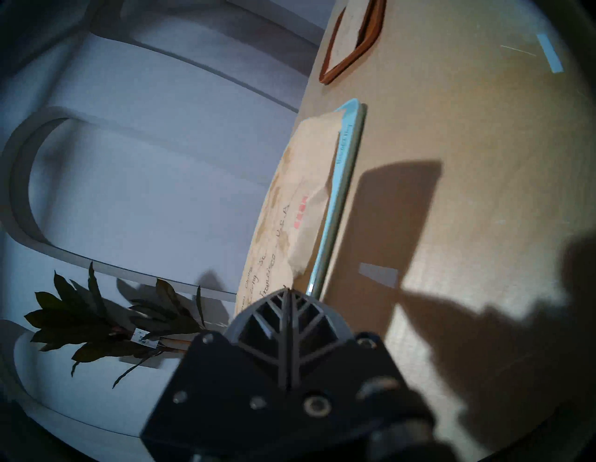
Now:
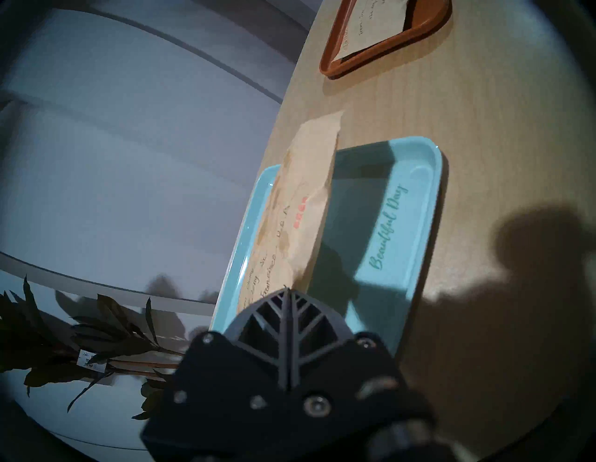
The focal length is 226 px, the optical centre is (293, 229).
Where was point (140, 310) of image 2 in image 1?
[191, 297]
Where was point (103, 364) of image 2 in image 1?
[156, 341]
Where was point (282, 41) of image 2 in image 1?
[305, 64]
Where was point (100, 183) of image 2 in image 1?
[159, 191]
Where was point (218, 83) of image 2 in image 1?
[254, 105]
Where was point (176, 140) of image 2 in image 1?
[222, 153]
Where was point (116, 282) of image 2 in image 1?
[170, 275]
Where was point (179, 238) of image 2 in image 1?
[225, 238]
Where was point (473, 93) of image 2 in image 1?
[383, 70]
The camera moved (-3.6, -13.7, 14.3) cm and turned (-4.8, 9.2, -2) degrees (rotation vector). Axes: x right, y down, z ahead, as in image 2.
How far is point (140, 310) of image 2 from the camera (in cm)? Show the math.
Match in image 1: (191, 297)
Lens distortion: too large to triangulate
Depth by eye: about 102.8 cm
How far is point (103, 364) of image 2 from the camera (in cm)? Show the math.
Match in image 1: (156, 341)
Lens distortion: too large to triangulate
Depth by eye: about 77.4 cm
